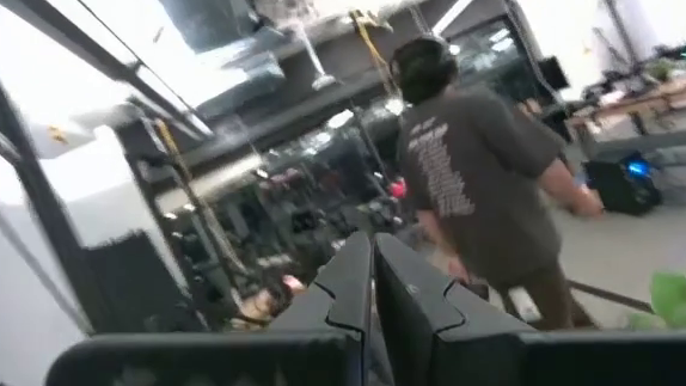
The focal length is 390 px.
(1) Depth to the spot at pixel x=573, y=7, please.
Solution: That's 435.3 cm.
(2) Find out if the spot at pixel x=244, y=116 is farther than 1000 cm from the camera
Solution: no
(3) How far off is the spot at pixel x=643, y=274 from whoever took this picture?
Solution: It's 251.0 cm away.
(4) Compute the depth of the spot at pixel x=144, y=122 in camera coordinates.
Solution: Around 479.3 cm.
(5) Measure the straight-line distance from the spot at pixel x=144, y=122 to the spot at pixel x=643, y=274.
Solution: Estimated: 517.4 cm.
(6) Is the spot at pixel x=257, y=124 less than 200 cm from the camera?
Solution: no
